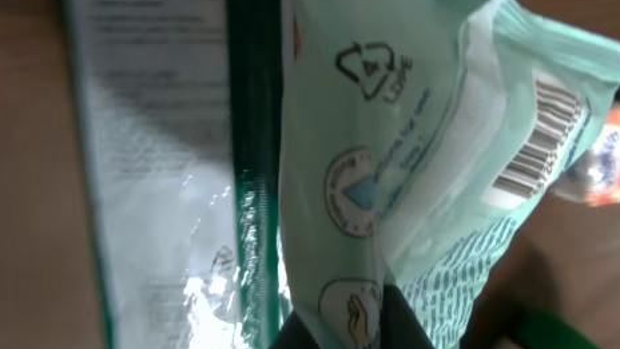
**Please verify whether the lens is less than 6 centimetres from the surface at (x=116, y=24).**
No

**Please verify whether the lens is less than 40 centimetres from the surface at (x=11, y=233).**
Yes

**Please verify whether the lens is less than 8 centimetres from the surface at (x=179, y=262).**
No

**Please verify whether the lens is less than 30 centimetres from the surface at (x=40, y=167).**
Yes

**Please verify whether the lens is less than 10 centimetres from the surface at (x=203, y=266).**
No

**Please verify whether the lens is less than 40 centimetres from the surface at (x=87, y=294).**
Yes

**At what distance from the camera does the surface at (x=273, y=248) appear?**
18.1 centimetres

